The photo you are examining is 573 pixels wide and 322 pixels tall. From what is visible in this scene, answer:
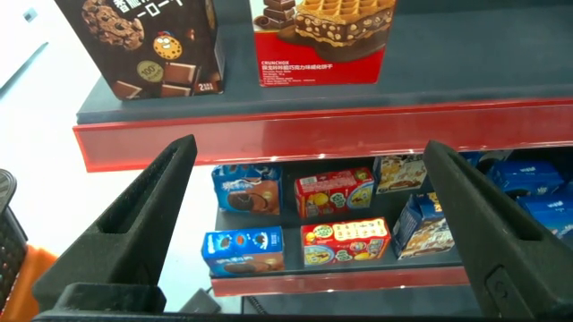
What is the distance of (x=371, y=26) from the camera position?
0.19 m

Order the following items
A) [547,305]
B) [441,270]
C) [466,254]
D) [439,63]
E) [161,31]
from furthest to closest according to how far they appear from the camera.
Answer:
[441,270], [439,63], [161,31], [466,254], [547,305]

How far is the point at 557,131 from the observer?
0.23 m

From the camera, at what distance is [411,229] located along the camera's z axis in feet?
1.49

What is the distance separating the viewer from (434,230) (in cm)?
45.1

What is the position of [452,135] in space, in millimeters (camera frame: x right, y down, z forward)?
(133, -24, 233)

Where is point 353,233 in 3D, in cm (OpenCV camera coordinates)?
(11.0, 11.1, 47.9)

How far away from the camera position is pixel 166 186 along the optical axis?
0.10 meters

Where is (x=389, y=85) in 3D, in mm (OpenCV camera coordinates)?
(82, -63, 232)

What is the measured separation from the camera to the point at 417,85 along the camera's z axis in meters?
0.23

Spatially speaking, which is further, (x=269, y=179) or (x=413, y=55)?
(x=269, y=179)

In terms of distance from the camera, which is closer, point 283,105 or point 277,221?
point 283,105

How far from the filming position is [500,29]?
0.29 metres

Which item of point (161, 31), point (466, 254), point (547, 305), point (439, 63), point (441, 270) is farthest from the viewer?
point (441, 270)

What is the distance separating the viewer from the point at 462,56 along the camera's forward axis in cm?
25.9

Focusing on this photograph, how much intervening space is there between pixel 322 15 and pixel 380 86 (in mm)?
75

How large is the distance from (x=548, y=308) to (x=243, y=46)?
0.27m

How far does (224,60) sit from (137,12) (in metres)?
0.08

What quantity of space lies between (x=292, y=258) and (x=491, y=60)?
41.6cm

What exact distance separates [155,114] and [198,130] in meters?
0.03

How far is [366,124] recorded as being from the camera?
0.733ft

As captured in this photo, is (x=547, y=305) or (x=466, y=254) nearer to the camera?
(x=547, y=305)

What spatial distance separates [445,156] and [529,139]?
189 mm
